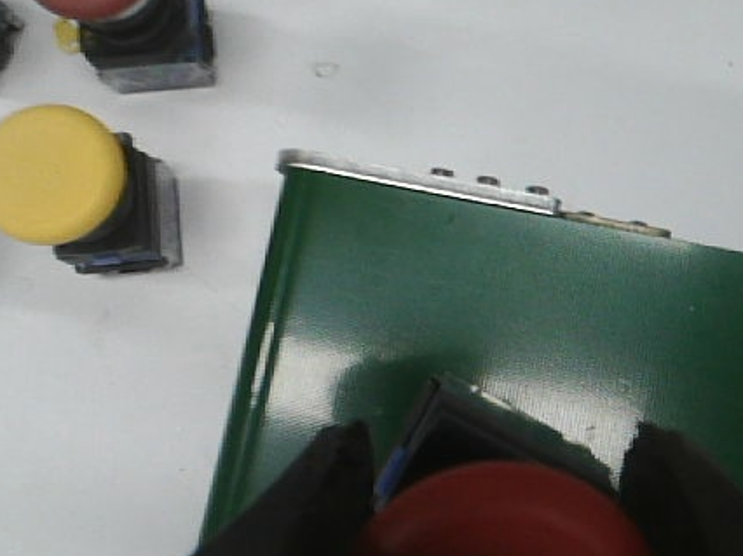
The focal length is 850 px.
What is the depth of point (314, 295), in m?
0.23
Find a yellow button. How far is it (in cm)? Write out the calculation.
Pixel: (49, 173)
Edges: (42, 242), (59, 106)
Size in pixels = √((59 − 42)² + (242 − 106)²) = 137 px
Real size ≈ 3.7 cm
Depth = focal length × real size / size in pixels = 850 × 3.7 / 137 = 23.0 cm
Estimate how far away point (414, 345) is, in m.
0.23
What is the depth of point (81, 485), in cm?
28.8
